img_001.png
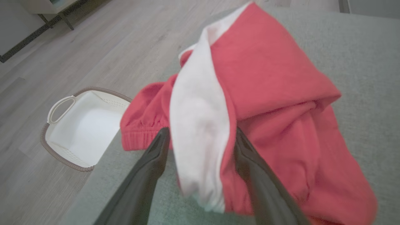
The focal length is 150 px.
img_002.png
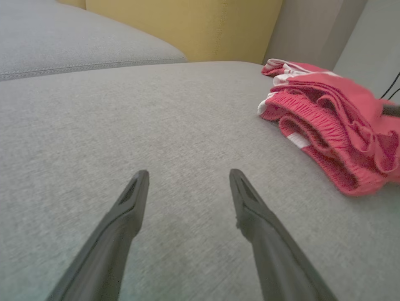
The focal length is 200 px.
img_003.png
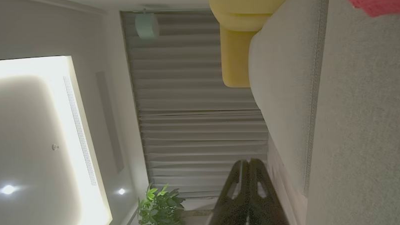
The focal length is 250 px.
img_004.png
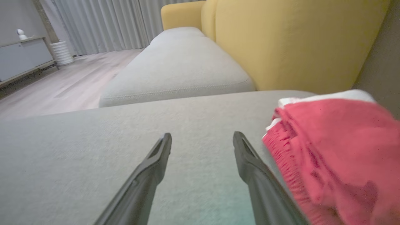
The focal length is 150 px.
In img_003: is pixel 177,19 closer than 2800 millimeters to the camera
No.
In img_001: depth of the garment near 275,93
Approximately 88 millimeters.
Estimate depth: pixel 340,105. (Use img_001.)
Approximately 131 millimeters.
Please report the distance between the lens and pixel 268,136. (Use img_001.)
Approximately 91 millimeters.
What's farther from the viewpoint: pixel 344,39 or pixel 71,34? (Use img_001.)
Pixel 71,34.
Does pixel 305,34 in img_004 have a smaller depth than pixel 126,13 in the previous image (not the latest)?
Yes.
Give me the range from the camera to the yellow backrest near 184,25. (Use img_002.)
Approximately 678 millimeters.
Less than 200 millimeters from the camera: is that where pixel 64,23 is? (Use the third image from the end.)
No.
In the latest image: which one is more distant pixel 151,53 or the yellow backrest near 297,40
Pixel 151,53.
